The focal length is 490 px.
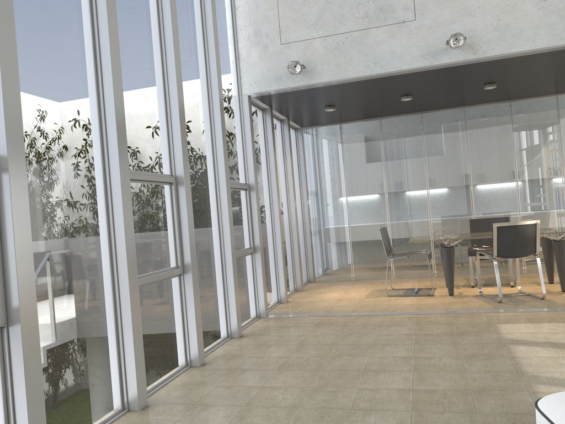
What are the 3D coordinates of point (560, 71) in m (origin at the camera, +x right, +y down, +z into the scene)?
(3.42, -1.73, 6.03)

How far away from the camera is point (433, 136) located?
26.0 feet

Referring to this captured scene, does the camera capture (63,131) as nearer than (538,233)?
Yes

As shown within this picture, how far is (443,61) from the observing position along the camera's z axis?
17.3 ft

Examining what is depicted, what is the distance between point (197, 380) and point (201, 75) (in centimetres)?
291

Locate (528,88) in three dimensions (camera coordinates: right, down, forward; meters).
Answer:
(3.42, -1.72, 6.81)

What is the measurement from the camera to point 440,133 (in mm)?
7902

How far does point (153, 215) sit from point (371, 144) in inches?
205

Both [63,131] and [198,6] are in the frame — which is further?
[198,6]

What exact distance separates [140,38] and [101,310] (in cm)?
212

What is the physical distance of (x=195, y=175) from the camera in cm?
460

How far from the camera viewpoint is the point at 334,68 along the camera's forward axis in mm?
5592

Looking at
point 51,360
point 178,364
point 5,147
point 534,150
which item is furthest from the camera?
point 534,150

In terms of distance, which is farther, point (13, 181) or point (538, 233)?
point (538, 233)

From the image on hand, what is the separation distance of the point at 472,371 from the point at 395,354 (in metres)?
0.69

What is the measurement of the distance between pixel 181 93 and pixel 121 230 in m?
1.49

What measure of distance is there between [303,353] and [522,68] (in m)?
4.20

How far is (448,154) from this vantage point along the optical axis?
7.88 meters

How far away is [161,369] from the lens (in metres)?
3.75

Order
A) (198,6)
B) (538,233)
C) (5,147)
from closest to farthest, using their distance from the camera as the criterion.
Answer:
(5,147) → (198,6) → (538,233)

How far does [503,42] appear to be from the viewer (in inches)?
201

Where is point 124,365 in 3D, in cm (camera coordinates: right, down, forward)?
(-105, 102, 326)

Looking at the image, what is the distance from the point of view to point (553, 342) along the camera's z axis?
3997mm
